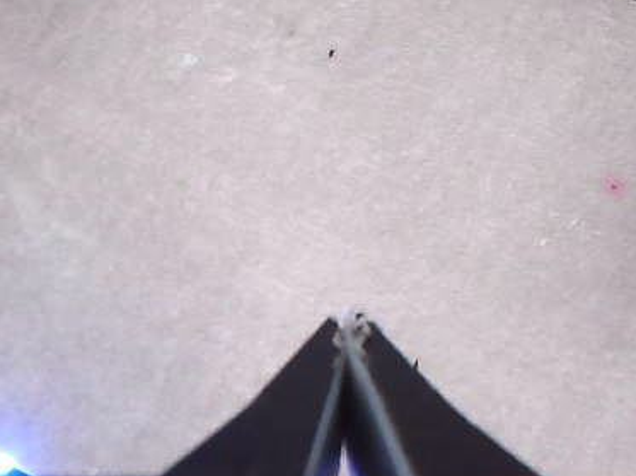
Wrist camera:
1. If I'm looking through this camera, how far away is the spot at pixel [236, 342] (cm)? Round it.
about 39 centimetres
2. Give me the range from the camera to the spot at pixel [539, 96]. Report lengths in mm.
about 386 millimetres
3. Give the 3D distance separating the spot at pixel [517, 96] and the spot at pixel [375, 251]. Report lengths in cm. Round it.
about 11 centimetres
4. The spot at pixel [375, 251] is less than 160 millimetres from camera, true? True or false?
false
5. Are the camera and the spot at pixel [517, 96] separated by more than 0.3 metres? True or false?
true
